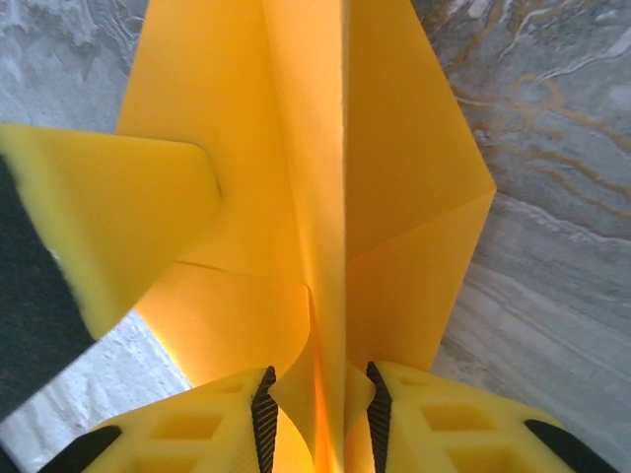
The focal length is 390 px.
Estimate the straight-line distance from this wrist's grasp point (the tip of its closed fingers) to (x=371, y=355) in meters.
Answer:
0.01

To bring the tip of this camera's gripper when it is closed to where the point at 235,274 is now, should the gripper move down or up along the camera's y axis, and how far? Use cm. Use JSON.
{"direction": "up", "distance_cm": 2.6}

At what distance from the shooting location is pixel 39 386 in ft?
0.20

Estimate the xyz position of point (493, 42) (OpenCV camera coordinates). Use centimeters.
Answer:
(3.7, -4.1, 8.0)

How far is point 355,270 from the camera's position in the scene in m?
0.09

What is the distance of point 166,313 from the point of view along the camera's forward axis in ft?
0.35

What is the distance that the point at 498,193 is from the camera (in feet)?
0.27

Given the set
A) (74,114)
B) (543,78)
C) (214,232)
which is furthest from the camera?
(74,114)

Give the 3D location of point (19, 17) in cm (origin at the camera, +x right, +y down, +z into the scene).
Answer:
(-14.5, -10.7, 18.6)

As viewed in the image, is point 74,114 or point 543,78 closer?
point 543,78

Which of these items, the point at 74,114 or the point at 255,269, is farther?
the point at 74,114

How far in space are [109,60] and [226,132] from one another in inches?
3.71

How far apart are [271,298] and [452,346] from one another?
0.05m

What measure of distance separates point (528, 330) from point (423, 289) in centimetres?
2.4

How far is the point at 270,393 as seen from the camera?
0.08 metres

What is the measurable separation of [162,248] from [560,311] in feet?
0.27

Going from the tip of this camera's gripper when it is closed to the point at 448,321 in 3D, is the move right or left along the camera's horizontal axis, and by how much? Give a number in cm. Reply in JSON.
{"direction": "right", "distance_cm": 3.1}

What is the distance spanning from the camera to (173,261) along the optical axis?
76 millimetres

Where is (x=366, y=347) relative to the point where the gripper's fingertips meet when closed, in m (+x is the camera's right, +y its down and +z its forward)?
(0.011, -0.008, 0.002)

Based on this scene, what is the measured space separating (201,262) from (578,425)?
0.305ft

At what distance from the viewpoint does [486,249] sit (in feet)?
0.28

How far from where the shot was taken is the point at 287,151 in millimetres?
94

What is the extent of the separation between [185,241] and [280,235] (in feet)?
0.09

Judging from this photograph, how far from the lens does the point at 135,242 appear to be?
0.07 m

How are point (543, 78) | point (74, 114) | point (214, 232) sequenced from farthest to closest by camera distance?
point (74, 114) → point (214, 232) → point (543, 78)

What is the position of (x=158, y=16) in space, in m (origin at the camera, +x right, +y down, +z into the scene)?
(-0.038, -0.053, 0.092)

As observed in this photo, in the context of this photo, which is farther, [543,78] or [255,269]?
[255,269]
